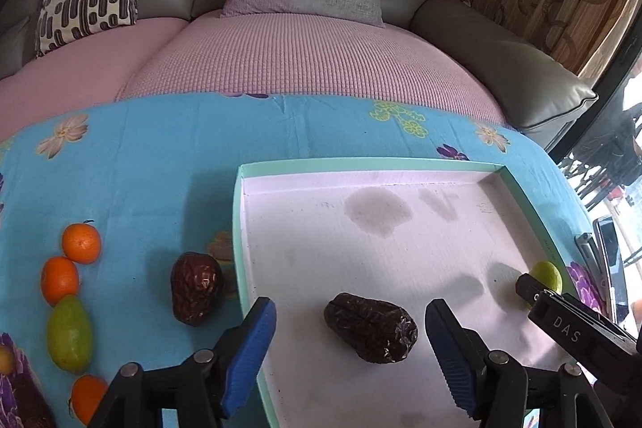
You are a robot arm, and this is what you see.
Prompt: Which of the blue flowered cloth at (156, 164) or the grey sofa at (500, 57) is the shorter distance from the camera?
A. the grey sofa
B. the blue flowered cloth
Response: B

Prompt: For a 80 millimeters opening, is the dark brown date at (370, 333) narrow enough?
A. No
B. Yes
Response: B

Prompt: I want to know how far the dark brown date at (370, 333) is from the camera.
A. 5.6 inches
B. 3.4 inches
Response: A

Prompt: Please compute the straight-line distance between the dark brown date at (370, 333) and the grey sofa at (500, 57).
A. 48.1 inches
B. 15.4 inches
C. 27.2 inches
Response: C

